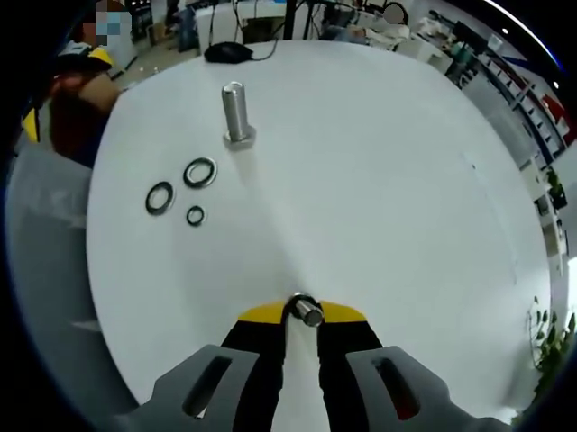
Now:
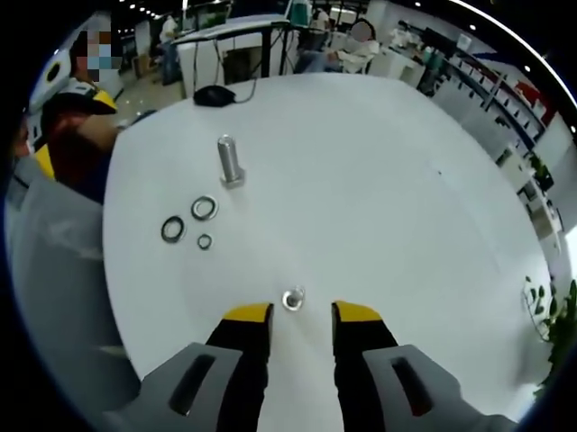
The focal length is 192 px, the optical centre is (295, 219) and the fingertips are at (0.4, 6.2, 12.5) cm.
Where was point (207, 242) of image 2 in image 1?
[199, 216]
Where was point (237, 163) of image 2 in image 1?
[246, 119]
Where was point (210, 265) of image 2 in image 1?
[200, 244]
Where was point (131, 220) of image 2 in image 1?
[117, 187]
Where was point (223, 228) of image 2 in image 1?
[220, 198]
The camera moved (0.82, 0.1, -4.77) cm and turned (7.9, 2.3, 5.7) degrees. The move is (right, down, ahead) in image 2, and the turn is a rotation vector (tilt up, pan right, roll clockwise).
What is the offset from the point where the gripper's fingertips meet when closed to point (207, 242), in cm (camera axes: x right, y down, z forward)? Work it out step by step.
Match in image 1: (199, 216)
Lens distortion: small
Corrected for the turn = (199, 216) rotated by (-7.9, -2.3, -5.7) degrees = (190, 253)
Shift in x = 190 - 207 = -17 px
Pixels from centre = 190 - 295 = -105 px
Depth = (focal length * move right - pixels from centre * move ahead) / shift = (192 * 0.82 - (-105) * (-4.77)) / (-17) = (157.44 - 500.85) / (-17) = -343.41 / (-17) = 20.2 cm
Right of the camera: about -10.1 cm
Down from the camera: about 2.6 cm
Offset = (right, down, depth) - fingertips = (-10.1, 2.6, 20.2) - (0.4, 6.2, 12.5) = (-10.5, -3.6, 7.7) cm
Between the fingers? no
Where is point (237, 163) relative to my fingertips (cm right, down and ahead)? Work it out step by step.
Match in image 1: (246, 119)
Lens distortion: too large to triangulate
Depth by eye: about 21.3 cm
Right of the camera: about -6.9 cm
Down from the camera: about -6.7 cm
Offset = (right, down, depth) - fingertips = (-6.9, -6.7, 21.3) - (0.4, 6.2, 12.5) = (-7.3, -12.9, 8.8) cm
Between the fingers? no
